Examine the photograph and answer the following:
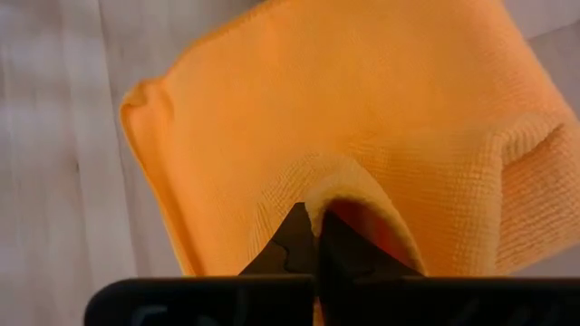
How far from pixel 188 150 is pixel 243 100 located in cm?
4.6

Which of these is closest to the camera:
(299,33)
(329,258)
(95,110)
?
(329,258)

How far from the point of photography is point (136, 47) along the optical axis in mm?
207

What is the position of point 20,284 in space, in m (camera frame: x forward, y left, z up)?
(0.246, 0.224, -0.102)

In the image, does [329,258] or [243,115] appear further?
[243,115]

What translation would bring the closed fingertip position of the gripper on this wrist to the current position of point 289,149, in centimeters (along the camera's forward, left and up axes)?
(3.8, 0.9, 2.6)

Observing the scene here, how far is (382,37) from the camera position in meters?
0.133

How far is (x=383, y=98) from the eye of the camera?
0.131 meters

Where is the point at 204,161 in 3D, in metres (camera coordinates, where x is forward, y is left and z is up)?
(0.169, 0.047, 0.002)

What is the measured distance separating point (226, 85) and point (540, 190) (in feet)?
0.490

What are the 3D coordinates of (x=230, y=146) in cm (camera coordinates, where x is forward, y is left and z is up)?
(16.2, 3.0, 1.0)

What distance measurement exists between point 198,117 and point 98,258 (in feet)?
0.433

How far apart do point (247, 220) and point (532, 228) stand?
0.121m

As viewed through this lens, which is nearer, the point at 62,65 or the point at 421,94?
the point at 421,94

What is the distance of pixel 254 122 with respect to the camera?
157mm

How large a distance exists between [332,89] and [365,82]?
0.016 meters

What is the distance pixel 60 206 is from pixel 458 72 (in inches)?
11.14

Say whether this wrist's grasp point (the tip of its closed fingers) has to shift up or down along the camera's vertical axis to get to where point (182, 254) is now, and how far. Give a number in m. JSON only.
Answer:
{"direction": "down", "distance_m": 0.034}

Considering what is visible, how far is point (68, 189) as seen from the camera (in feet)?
0.748

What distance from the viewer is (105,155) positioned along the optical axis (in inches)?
8.36

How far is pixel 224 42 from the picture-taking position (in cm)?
16.6

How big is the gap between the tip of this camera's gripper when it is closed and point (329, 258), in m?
0.034

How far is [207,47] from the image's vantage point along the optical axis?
17.0 cm

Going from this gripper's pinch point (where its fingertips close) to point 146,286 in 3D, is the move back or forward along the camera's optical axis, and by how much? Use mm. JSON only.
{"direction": "back", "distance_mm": 74}

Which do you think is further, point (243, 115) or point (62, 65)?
point (62, 65)

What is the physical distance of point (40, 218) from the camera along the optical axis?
24.1 centimetres

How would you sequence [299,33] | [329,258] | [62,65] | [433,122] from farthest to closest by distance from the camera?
[62,65] → [299,33] → [433,122] → [329,258]
